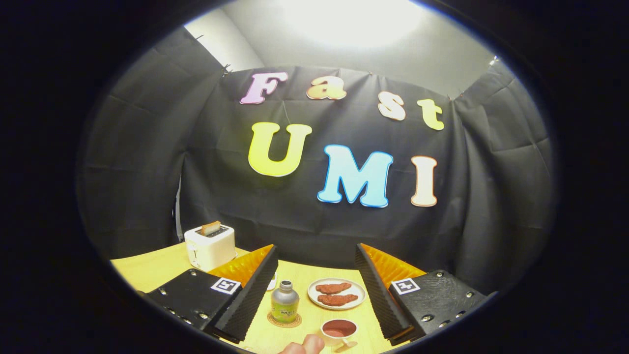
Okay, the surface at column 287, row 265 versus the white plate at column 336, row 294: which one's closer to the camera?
white plate at column 336, row 294
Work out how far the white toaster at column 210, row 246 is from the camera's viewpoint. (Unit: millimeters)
401
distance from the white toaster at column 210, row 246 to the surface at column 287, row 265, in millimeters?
383
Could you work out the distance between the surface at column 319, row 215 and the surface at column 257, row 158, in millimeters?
435
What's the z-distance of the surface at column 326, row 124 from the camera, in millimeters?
759
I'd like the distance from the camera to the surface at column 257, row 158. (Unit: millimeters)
753
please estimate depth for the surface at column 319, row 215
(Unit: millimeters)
717
